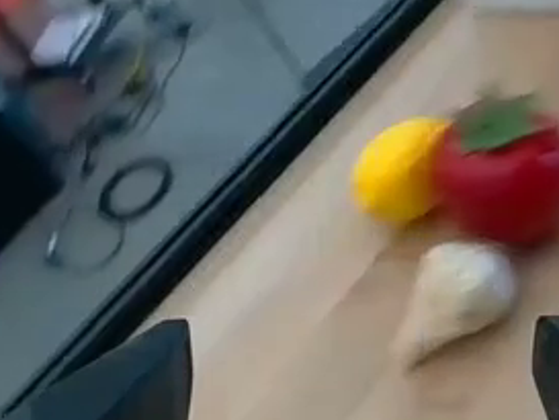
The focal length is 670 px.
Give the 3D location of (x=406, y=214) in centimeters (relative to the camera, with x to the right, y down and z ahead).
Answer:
(6.7, 0.2, 35.0)

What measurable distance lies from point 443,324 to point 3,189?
2211mm

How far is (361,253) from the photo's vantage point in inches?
14.49

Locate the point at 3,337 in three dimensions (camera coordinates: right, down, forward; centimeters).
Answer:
(-80.4, 37.2, 193.7)

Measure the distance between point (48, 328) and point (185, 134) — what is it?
79.0cm

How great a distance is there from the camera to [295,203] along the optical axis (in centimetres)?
42.5

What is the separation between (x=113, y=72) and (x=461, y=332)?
2786 mm

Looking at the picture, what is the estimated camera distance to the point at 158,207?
80.09 inches

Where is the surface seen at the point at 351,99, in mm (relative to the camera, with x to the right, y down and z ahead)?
(52, -78, 477)

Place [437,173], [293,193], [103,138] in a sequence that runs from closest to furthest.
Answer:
1. [437,173]
2. [293,193]
3. [103,138]

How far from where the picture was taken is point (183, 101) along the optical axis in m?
2.446

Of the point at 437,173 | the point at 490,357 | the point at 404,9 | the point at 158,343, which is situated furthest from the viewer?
the point at 404,9

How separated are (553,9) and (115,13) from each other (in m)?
2.806

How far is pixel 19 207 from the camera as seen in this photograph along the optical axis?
230.4 centimetres

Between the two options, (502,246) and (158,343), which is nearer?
(158,343)

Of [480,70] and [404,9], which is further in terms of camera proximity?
[404,9]

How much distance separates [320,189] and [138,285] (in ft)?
0.420

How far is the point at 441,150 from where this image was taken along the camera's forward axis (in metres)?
0.315

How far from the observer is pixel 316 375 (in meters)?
0.324

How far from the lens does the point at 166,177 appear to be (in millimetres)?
2139

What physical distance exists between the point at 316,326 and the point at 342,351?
0.024m

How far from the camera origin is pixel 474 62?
0.445m
